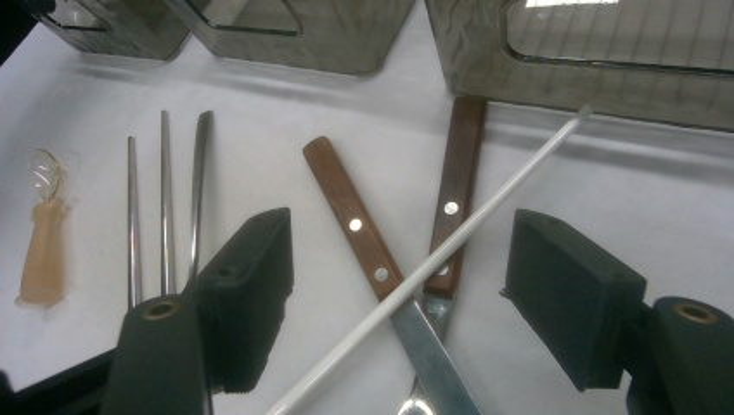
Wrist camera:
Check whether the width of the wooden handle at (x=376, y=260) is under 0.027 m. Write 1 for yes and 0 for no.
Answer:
1
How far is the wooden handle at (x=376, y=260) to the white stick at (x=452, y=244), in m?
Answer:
0.033 m
